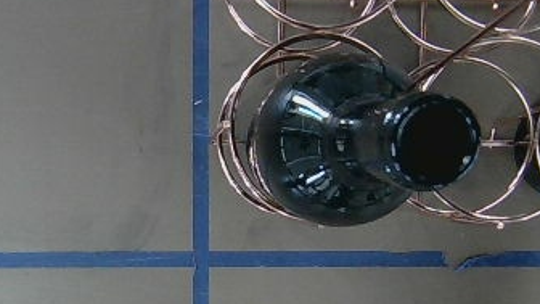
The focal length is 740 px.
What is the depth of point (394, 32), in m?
0.457
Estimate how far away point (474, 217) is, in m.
0.404
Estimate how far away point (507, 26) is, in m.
0.455
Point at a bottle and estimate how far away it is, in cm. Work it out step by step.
Position in the image: (343, 140)
Opposite edges: (322, 222), (398, 71)
Span in the image = √((398 − 322)² + (222 − 71)²) = 169 px
True span ≈ 6.6 cm
Depth = focal length × true span ÷ span in the image = 740 × 6.6 ÷ 169 = 28.9 cm
